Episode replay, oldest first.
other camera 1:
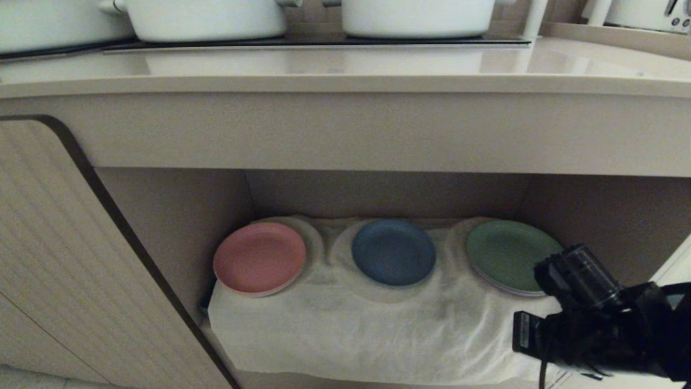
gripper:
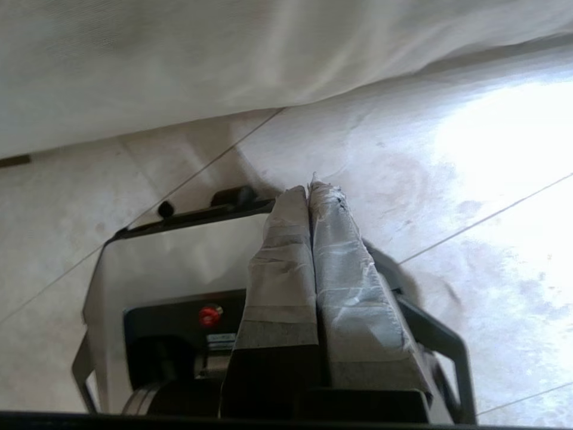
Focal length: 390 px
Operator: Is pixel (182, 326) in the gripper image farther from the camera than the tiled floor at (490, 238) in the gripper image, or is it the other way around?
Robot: The tiled floor at (490, 238) in the gripper image.
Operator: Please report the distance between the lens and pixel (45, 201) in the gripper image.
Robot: 85.3 cm.
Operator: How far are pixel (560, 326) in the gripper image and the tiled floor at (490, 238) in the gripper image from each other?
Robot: 21.0 cm.
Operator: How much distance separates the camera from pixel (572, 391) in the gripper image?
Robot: 73.2 cm.
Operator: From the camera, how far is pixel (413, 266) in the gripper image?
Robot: 73.6 cm.
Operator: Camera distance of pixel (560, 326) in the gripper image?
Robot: 69.9 cm.
